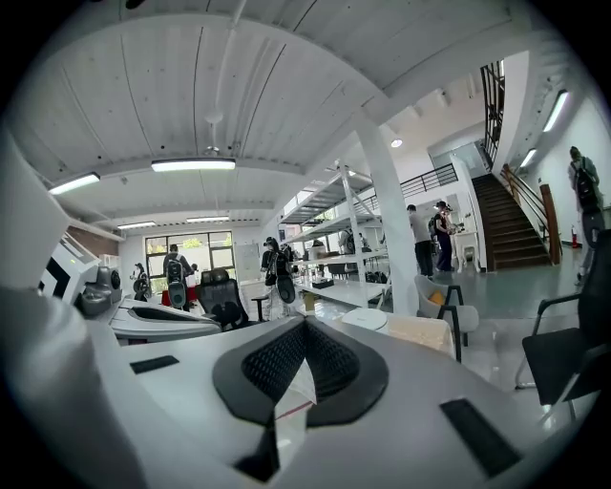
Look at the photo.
The distance from the camera to the surface at (346,289) is 6 feet.
By my estimate, the surface at (259,152) is 7 feet from the camera.
The actual distance between the surface at (259,152) and the surface at (390,147) is close to 21 feet.
Looking through the camera, the surface at (311,174) is about 8 feet away.
Checking the surface at (421,149) against the surface at (280,192), the farther from the camera turns out to be the surface at (421,149).
The surface at (390,147) lies at roughly 18 feet from the camera.
The photo places the surface at (288,164) at a depth of 8 feet.
